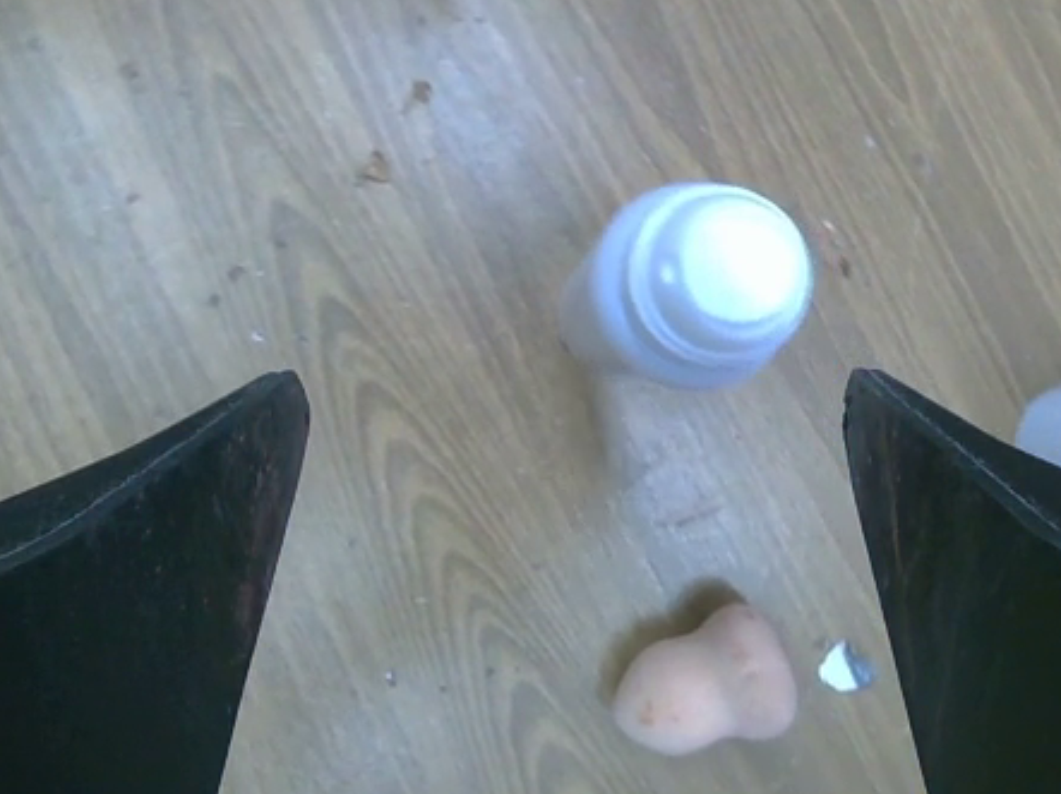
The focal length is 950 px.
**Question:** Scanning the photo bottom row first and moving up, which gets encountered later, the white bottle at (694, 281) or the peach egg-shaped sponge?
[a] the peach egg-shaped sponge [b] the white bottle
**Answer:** [b] the white bottle

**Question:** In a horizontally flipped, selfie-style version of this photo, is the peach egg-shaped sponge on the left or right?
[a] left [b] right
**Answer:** [a] left

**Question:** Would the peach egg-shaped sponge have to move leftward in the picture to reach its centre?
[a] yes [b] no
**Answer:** [a] yes

